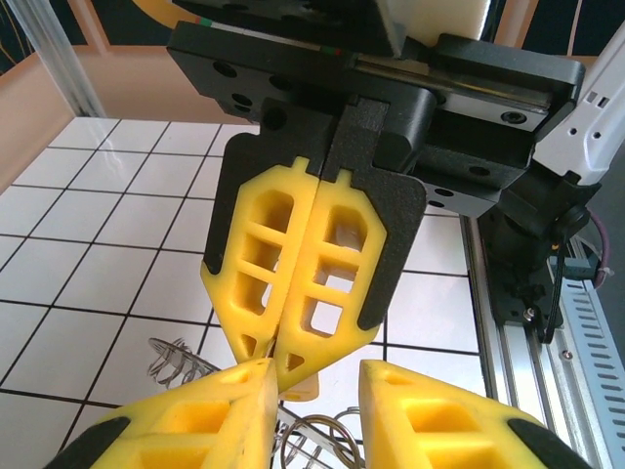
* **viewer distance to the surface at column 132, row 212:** 57 cm
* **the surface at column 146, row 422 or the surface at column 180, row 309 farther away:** the surface at column 180, row 309
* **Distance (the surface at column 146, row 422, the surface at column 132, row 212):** 56 cm
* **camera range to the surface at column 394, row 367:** 8 cm
